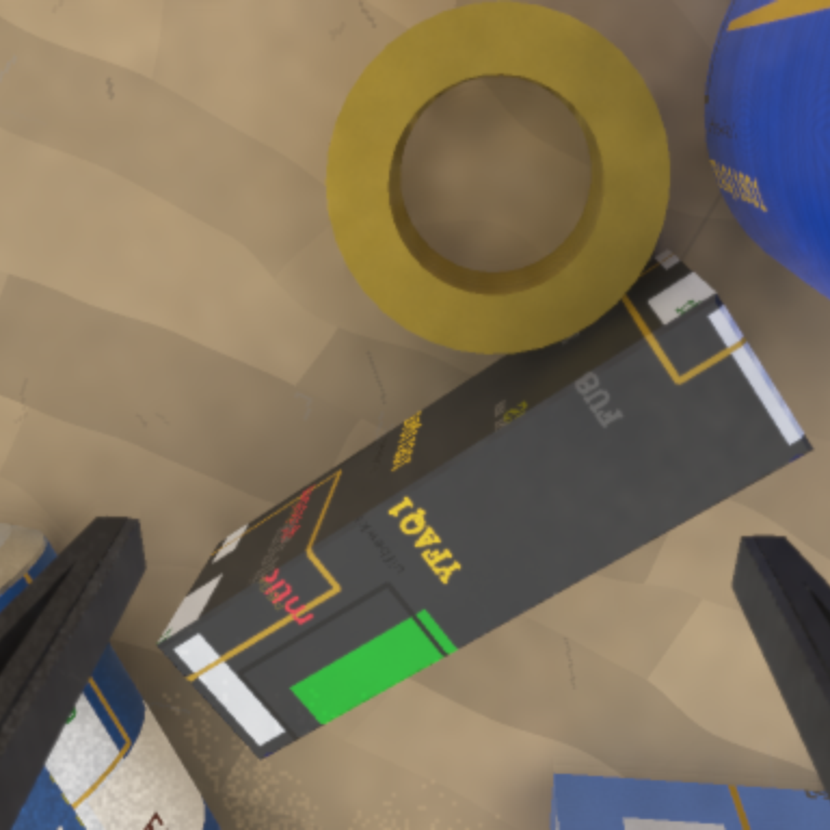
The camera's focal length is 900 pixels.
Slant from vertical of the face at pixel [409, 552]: 90 degrees
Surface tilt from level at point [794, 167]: 89 degrees
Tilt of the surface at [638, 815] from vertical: 0 degrees
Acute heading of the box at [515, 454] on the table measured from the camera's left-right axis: 36 degrees
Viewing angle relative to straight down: 20 degrees
